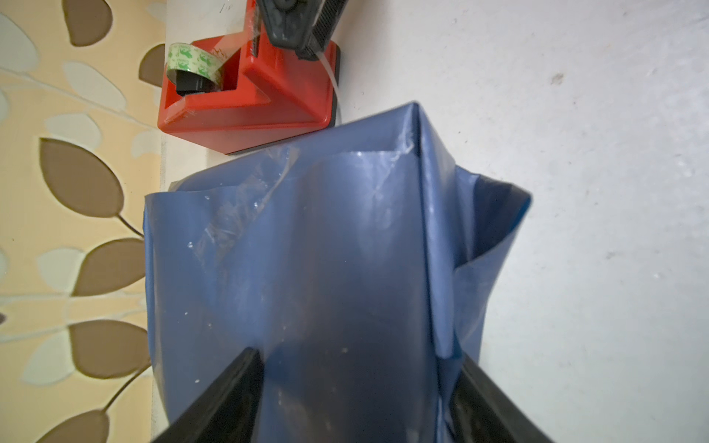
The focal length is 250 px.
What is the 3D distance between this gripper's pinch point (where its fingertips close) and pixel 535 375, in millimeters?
78

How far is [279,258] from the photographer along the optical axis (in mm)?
95

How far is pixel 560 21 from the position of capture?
0.111 meters

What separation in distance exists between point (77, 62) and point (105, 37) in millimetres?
66

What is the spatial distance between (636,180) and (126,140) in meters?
0.569

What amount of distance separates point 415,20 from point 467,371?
0.178 m

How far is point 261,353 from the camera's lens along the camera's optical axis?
0.316 ft

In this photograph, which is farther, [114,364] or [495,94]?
[114,364]

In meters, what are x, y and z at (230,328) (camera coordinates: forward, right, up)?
(0.108, -0.054, -0.044)

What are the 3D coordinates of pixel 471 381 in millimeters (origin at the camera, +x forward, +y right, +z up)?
(74, 36, -45)

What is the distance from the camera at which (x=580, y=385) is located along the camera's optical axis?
0.315 ft

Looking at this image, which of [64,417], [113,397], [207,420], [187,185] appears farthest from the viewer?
[113,397]

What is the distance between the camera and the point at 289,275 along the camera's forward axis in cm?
9.0

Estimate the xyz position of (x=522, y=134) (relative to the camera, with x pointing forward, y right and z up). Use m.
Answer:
(0.115, 0.079, 0.038)

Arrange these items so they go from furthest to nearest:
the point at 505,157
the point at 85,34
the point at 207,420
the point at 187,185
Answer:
the point at 85,34
the point at 187,185
the point at 505,157
the point at 207,420

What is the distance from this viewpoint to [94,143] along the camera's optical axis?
1.200 ft

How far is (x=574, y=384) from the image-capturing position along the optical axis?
97 millimetres

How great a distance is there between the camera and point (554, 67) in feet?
0.364

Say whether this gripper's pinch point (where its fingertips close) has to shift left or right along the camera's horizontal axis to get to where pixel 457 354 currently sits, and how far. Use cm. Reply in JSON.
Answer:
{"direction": "right", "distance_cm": 3.1}

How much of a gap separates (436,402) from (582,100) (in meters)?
0.126

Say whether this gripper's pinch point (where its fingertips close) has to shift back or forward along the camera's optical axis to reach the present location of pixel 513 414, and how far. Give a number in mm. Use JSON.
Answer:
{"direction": "back", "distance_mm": 32}

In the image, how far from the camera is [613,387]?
0.091m

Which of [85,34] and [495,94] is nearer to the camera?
[495,94]

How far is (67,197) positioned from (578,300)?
53.5 centimetres

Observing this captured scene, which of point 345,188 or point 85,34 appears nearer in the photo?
point 345,188

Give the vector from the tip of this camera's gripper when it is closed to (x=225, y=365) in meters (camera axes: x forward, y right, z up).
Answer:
(0.012, -0.056, -0.008)

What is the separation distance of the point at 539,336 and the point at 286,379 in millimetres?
104
